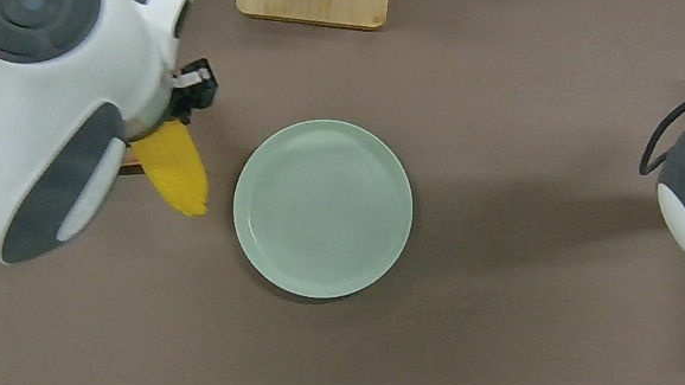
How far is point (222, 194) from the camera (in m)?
0.853
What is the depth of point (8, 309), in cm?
83.9
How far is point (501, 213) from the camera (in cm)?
85.1
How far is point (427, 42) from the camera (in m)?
0.871
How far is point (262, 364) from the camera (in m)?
0.840
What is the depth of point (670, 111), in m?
0.879
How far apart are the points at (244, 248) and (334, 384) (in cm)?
16.9
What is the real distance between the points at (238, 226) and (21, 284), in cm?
23.2
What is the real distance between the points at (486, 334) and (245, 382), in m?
0.254
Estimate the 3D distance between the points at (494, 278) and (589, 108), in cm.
20.9
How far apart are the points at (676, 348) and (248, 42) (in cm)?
55.4
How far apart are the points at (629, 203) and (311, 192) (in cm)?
33.5
